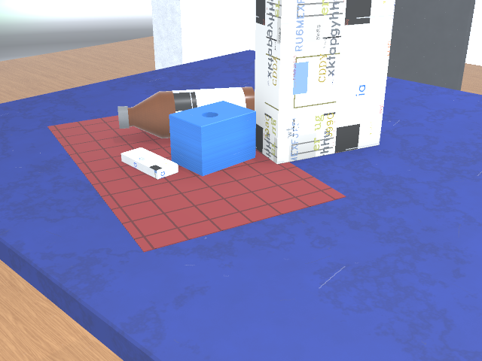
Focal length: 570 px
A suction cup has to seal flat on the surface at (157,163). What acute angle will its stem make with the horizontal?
90 deg
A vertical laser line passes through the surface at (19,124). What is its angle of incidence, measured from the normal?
0 deg
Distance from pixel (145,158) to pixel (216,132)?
9.6 centimetres
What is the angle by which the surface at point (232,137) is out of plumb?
0 deg
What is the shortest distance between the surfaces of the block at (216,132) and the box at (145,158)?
1.5 centimetres
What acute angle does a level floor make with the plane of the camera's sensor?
65 deg
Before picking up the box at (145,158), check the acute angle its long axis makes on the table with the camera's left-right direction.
46 deg
